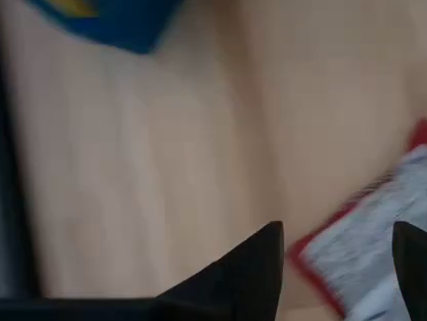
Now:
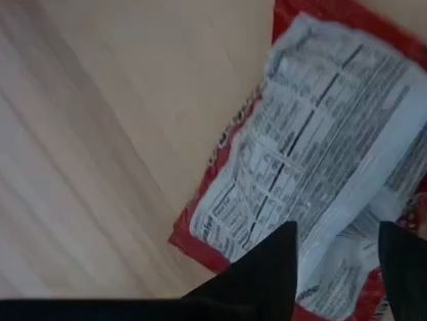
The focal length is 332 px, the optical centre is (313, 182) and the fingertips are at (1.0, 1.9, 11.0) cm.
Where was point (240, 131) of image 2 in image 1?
[369, 195]
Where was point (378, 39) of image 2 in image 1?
out of view
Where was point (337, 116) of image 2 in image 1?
out of view
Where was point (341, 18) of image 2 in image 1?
out of view
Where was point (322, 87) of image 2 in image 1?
out of view
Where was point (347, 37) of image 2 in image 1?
out of view
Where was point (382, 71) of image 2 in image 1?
out of view
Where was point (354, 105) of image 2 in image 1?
out of view
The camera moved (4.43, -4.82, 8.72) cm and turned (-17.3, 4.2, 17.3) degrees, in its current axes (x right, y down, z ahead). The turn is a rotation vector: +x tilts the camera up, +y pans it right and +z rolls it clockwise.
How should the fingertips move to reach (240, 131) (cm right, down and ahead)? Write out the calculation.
In image 1: (369, 195)
Lens distortion: small
With the camera's turn undone = (369, 195) rotated by (17.3, -4.2, -17.3) degrees = (332, 80)
Parallax in x = 332 - 240 = 92 px
Pixels from centre = 332 - 313 = 19 px
Depth = (focal length * move right - pixels from centre * move ahead) / parallax = (332 * 4.43 - 19 * 8.72) / 92 = (1470.76 - 165.68) / 92 = 1305.08 / 92 = 14.2 cm
Right of the camera = (x - centre x) * depth / focal length = (240 - 313) * 14.2 / 332 = -3.1 cm
Down from the camera = (y - centre y) * depth / focal length = (131 - 182) * 14.2 / 332 = -2.2 cm
Offset = (right, down, depth) - fingertips = (-3.1, -2.2, 14.2) - (1.0, 1.9, 11.0) = (-4.1, -4.1, 3.2) cm
If I closed now, would that point be between the fingertips? no
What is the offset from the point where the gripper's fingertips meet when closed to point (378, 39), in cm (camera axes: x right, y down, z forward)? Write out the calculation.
In image 1: out of view, so can't triangulate
Estimated depth ~ 12.3 cm
Right of the camera = (x - centre x) * depth / focal length = (378 - 313) * 12.3 / 332 = 2.4 cm
Down from the camera = (y - centre y) * depth / focal length = (39 - 182) * 12.3 / 332 = -5.3 cm
Offset = (right, down, depth) - fingertips = (2.4, -5.3, 12.3) - (1.0, 1.9, 11.0) = (1.4, -7.2, 1.3) cm
If I closed now, would that point be between the fingertips? no
